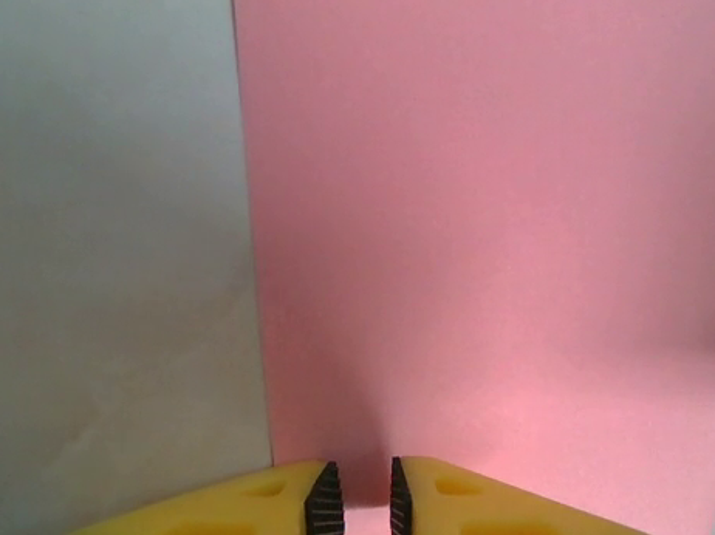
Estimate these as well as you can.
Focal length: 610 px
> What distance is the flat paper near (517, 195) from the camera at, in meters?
Roughly 0.096 m from the viewpoint.
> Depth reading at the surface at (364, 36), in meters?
Its depth is about 0.074 m.
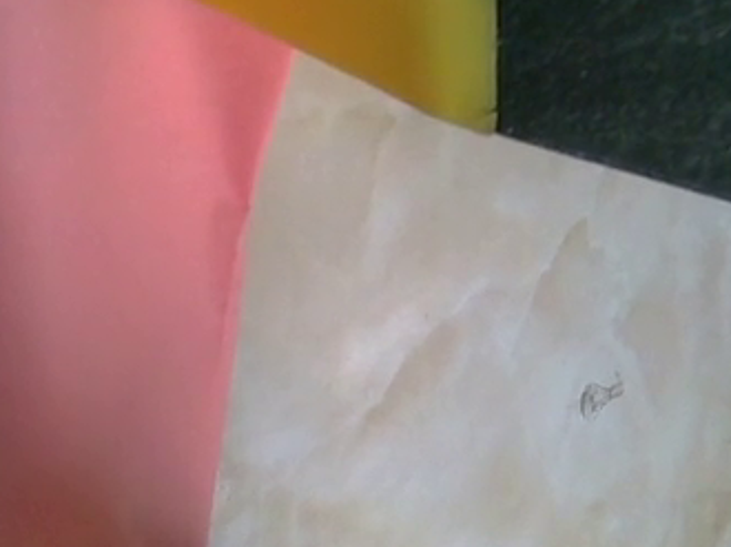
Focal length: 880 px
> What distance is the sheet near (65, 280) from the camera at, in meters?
Roughly 0.079 m from the viewpoint.
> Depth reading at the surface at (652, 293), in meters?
Its depth is about 0.168 m.
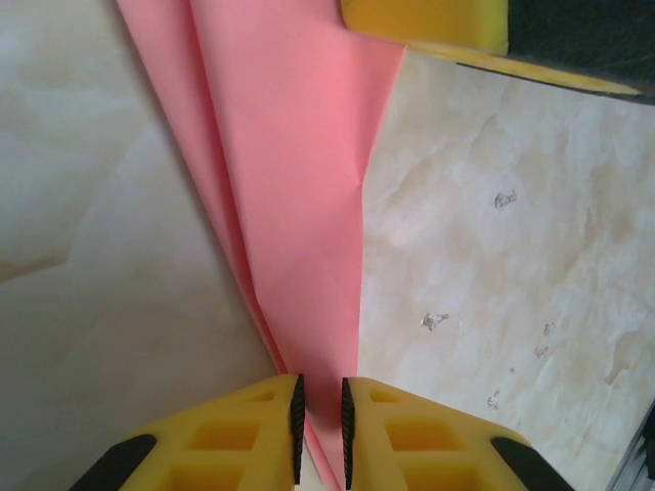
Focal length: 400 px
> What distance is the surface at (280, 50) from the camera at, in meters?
Roughly 0.084 m from the viewpoint.
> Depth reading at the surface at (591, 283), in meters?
Its depth is about 0.201 m.
